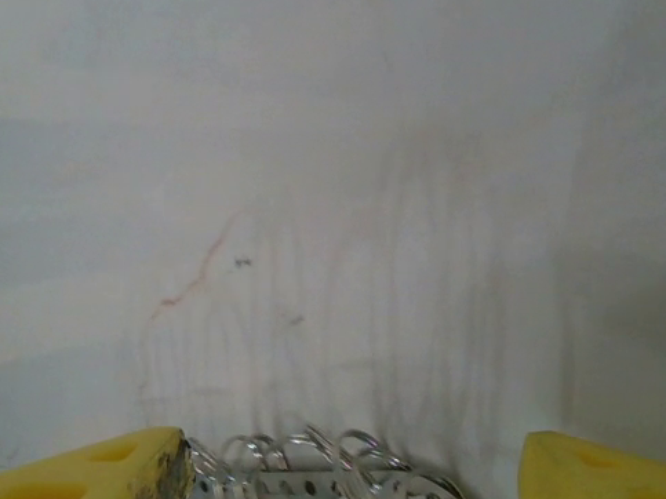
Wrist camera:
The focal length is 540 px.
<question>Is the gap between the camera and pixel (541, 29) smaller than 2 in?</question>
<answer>No.</answer>
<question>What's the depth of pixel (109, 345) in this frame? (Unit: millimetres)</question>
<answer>210 mm.</answer>
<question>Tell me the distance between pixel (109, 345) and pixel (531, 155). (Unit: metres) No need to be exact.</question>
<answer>0.18 m.</answer>
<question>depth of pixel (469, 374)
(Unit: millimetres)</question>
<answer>111 mm.</answer>
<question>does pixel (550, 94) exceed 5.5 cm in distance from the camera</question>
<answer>Yes.</answer>
